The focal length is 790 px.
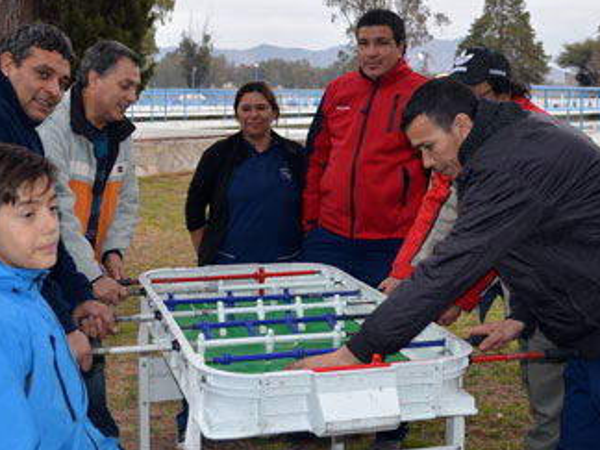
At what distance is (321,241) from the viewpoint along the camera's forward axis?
173 inches

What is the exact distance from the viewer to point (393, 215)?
13.8 feet

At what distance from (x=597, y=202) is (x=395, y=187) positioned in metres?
1.65

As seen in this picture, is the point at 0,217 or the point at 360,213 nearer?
the point at 0,217

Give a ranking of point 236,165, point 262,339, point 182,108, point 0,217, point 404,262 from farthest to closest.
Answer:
point 182,108 > point 236,165 > point 404,262 > point 262,339 > point 0,217

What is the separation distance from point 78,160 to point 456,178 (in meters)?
1.77

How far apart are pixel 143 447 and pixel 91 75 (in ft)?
5.47

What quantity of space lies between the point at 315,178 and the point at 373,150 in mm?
479

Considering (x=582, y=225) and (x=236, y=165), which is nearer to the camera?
(x=582, y=225)

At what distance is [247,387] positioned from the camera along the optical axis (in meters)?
2.09

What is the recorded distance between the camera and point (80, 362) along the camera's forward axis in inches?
103

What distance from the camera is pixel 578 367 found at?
290cm

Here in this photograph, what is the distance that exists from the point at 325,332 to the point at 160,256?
629 cm

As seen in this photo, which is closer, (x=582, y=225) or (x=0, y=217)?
(x=0, y=217)

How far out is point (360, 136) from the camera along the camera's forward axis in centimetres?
425

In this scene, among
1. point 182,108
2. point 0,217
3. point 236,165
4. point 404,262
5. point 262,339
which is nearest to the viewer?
point 0,217

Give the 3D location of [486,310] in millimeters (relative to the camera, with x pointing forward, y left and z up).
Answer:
(4121, -961, -437)

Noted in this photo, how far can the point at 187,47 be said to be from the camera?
166ft

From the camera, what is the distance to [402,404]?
2.26 metres

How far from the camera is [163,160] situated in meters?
15.7

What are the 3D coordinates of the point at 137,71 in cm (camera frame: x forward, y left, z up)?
(346, 72, 68)

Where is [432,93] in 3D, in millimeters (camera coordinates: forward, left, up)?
(2673, -452, 449)

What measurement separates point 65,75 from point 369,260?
6.57ft
